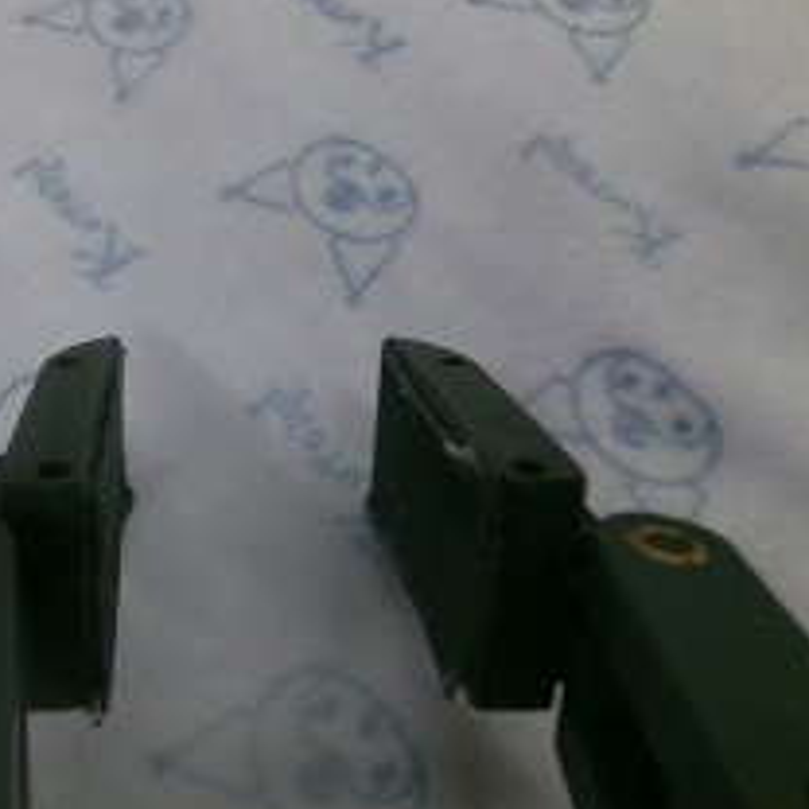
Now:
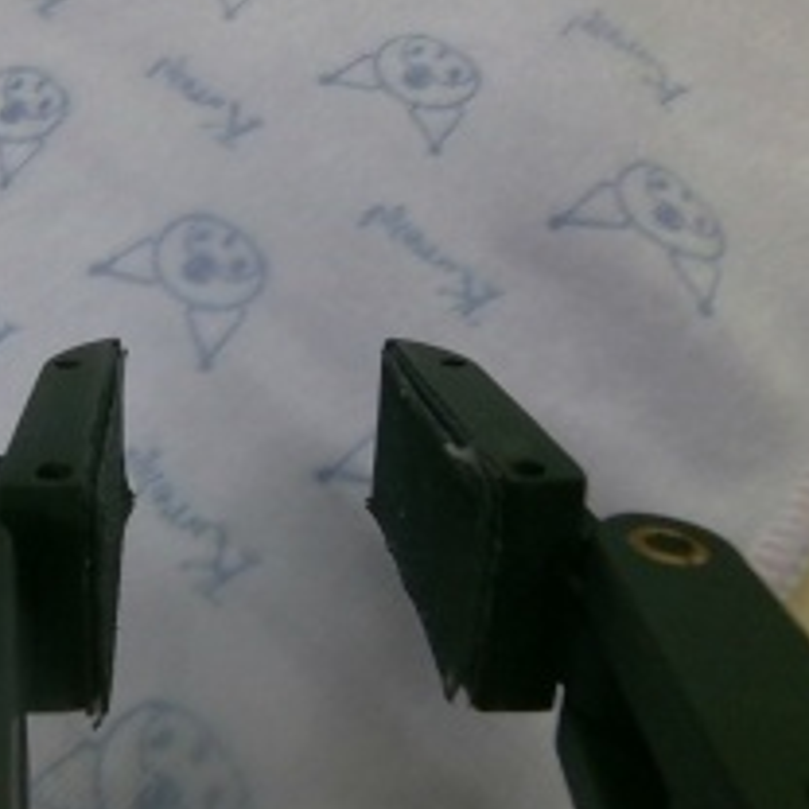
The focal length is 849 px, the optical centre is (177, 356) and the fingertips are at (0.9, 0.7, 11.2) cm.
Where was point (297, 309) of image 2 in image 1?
[454, 244]
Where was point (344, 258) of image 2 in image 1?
[504, 191]
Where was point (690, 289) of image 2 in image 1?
out of view
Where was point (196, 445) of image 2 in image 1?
[347, 386]
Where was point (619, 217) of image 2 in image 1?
out of view
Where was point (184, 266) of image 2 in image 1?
[326, 193]
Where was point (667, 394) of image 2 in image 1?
out of view
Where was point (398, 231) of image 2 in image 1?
[565, 164]
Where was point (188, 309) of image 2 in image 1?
[332, 239]
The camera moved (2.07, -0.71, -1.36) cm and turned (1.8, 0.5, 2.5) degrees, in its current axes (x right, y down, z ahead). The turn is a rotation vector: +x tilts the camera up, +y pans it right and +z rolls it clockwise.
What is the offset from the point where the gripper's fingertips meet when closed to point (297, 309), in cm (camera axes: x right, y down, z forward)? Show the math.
Same point in image 1: (454, 244)
Lens distortion: small
With the camera's turn undone = (454, 244) rotated by (-1.8, -0.5, -2.5) degrees = (440, 260)
Disparity in x = 440 − 297 = 143 px
Pixels from centre = 440 − 177 = 263 px
Depth = (focal length × move right − pixels from centre × move ahead) / disparity = (849 × 2.07 − 263 × (-1.36)) / 143 = (1757.43 − (-357.68)) / 143 = 2115.11 / 143 = 14.8 cm
Right of the camera = (x − centre x) × depth / focal length = (297 − 177) × 14.8 / 849 = 2.1 cm
Down from the camera = (y − centre y) × depth / focal length = (309 − 356) × 14.8 / 849 = -0.8 cm
Offset = (right, down, depth) − fingertips = (2.1, -0.8, 14.8) − (0.9, 0.7, 11.2) = (1.2, -1.5, 3.6) cm
Between the fingers? no
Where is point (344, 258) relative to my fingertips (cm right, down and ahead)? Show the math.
Same point in image 1: (504, 191)
Lens distortion: small
With the camera's turn undone = (504, 191) rotated by (-1.8, -0.5, -2.5) degrees = (487, 205)
Disparity in x = 487 − 344 = 143 px
Pixels from centre = 487 − 177 = 310 px
Depth = (focal length × move right − pixels from centre × move ahead) / disparity = (849 × 2.07 − 310 × (-1.36)) / 143 = (1757.43 − (-421.6)) / 143 = 2179.03 / 143 = 15.2 cm
Right of the camera = (x − centre x) × depth / focal length = (344 − 177) × 15.2 / 849 = 3.0 cm
Down from the camera = (y − centre y) × depth / focal length = (258 − 356) × 15.2 / 849 = -1.8 cm
Offset = (right, down, depth) − fingertips = (3.0, -1.8, 15.2) − (0.9, 0.7, 11.2) = (2.1, -2.5, 4.0) cm
Between the fingers? no
